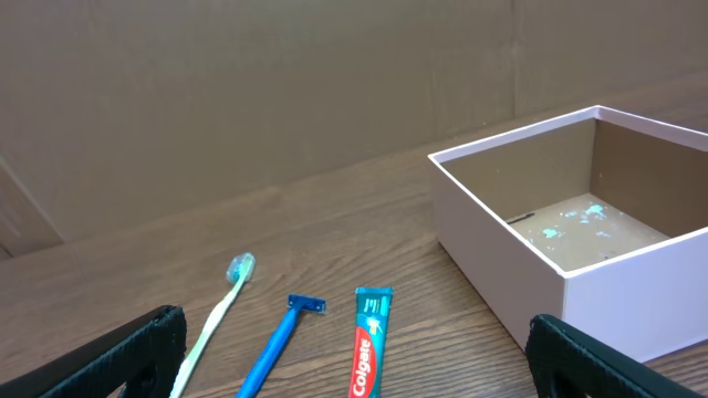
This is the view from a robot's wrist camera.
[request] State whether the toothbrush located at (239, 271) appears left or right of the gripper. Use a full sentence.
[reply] In the photo, the toothbrush located at (239, 271) is found to the left of the gripper.
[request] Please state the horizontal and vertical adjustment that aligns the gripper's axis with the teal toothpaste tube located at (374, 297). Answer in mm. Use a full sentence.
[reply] Aligning the claw with the teal toothpaste tube located at (374, 297) in gripper coordinates takes 18 mm right and 155 mm down.
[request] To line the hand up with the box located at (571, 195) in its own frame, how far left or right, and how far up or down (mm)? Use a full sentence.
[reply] To line the gripper up with the box located at (571, 195) in its own frame, it should move 244 mm right and 100 mm down.
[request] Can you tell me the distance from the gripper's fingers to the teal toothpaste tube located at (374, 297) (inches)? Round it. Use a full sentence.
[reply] Distance from the claw tips to the teal toothpaste tube located at (374, 297) is estimated at 10 in.
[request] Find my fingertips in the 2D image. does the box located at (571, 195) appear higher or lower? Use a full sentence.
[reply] The box located at (571, 195) is higher in the 2D image.
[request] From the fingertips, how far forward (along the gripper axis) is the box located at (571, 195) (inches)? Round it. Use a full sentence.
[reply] Counting only the direction the gripper points, the box located at (571, 195) is ahead of the jaw tips by 12 in.
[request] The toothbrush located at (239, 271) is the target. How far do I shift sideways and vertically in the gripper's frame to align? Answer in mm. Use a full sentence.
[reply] Aligning the claw with the toothbrush located at (239, 271) in gripper coordinates takes 133 mm left and 181 mm down.
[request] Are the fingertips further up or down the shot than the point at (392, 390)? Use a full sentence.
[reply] In the shot, the fingertips appear further up.
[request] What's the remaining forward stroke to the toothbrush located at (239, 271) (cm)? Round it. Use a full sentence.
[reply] The approach-axis offset between the TCP and the toothbrush located at (239, 271) is 26 cm.
